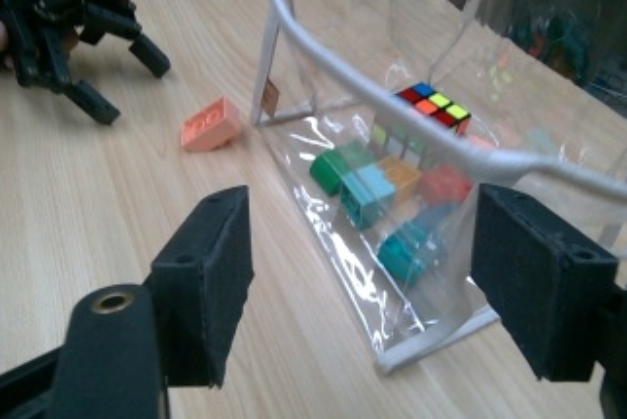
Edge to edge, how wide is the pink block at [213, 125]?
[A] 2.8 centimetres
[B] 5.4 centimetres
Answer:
[B]
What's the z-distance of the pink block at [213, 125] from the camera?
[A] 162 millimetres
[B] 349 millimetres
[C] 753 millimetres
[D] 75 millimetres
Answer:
[B]
